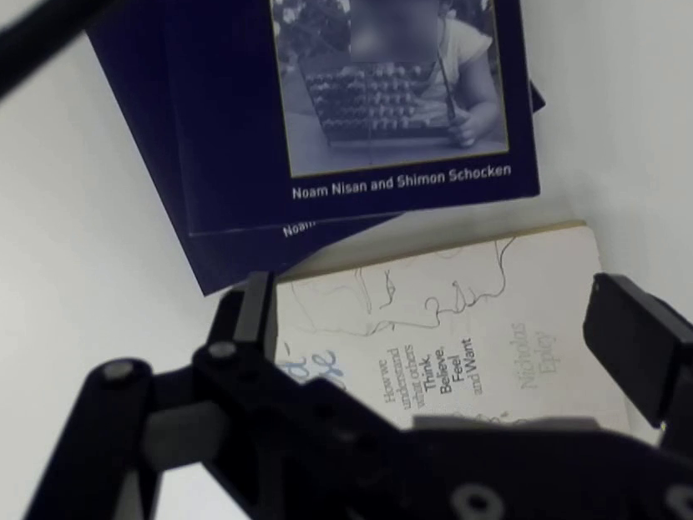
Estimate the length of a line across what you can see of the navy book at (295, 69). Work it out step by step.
Real size ~ 20.2 cm
Edges: (170, 83), (524, 45)
Apparent size = sqrt((524 - 170)**2 + (83 - 45)**2) = 356 px
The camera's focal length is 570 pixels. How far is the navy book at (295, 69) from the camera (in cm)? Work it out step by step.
Distance from the camera = focal length * real size / apparent size = 570 * 20.2 / 356 = 32.3 cm
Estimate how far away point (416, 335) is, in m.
0.360
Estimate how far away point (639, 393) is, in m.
0.134
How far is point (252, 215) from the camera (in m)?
0.335
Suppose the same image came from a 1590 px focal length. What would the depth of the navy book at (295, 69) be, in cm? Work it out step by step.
Distance from the camera = focal length * real size / apparent size = 1590 * 20.2 / 356 = 90.2 cm
